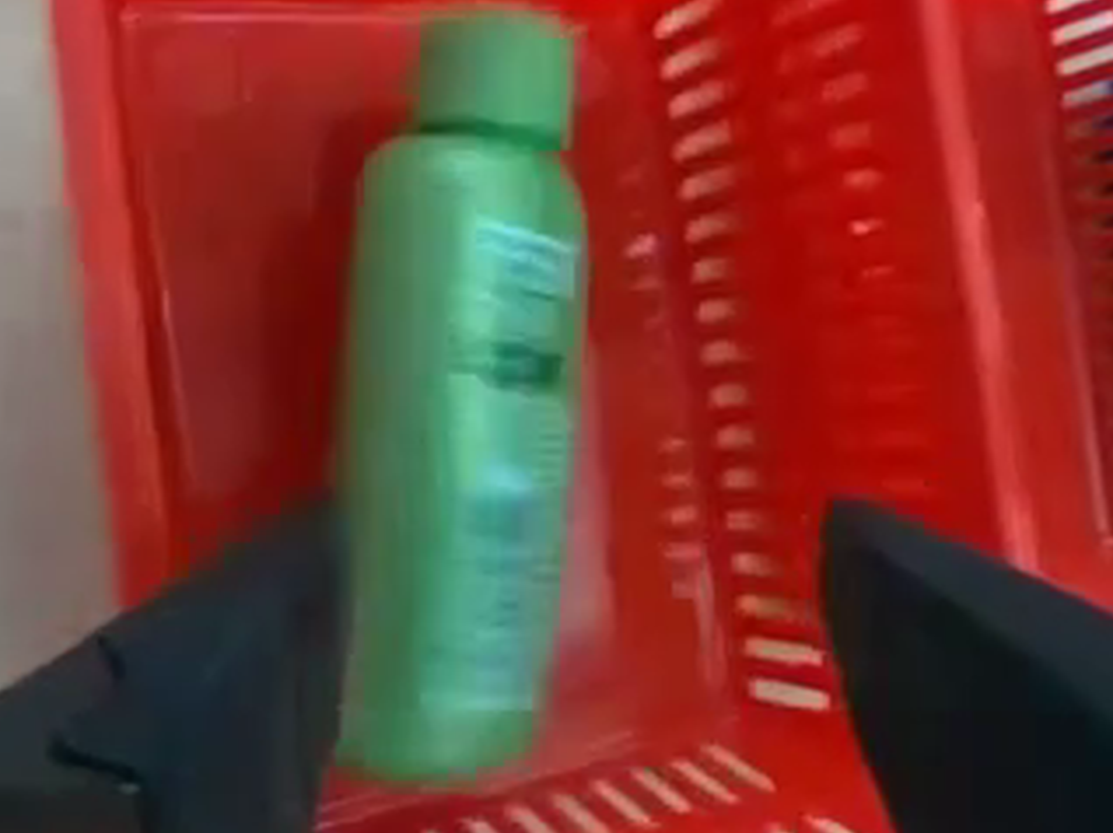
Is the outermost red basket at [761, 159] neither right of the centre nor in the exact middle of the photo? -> no
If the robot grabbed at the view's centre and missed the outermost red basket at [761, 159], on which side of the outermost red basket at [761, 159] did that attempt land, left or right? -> left
